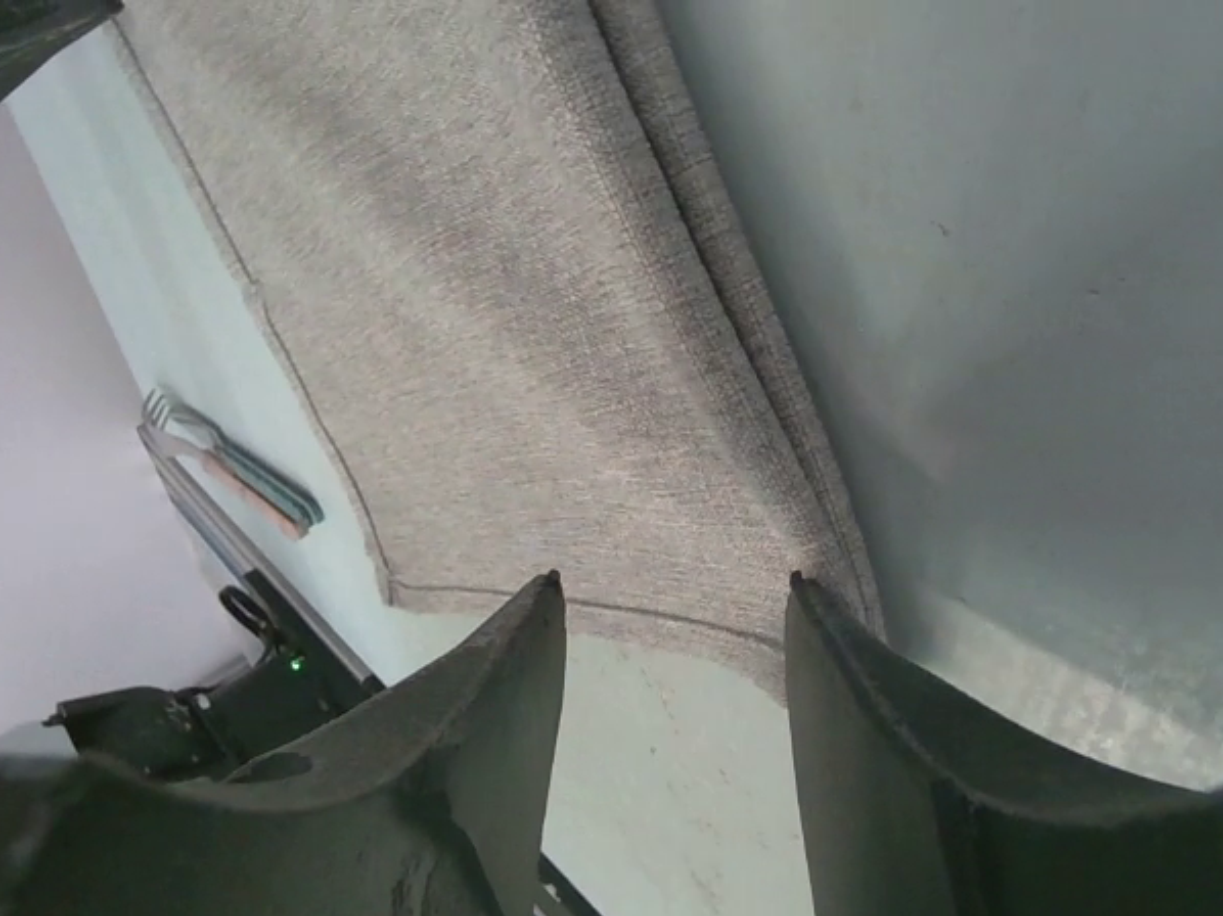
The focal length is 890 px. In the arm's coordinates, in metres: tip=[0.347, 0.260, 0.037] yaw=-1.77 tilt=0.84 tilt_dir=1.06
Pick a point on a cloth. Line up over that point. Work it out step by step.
Cloth: at (455, 178)
Where the gripper would land: (756, 536)
Error right in the picture: about -0.085 m
Error up in the picture: about 0.045 m
Picture right, in the arm's axes = (cos(yaw), sin(yaw)) = (cos(-1.77), sin(-1.77)) = (-0.198, -0.980)
Picture up, in the arm's axes = (-sin(yaw), cos(yaw)) = (0.980, -0.198)
Move = error right * picture right + error up * picture up = -0.085 * (-0.198, -0.980) + 0.045 * (0.980, -0.198) = (0.061, 0.074) m
New position = tip + move = (0.347, 0.260) + (0.061, 0.074) = (0.408, 0.334) m
Length of the move = sqrt(0.061^2 + 0.074^2) = 0.096 m
Lined up to begin with (within 0.02 m)? 0.096 >= 0.02, so no
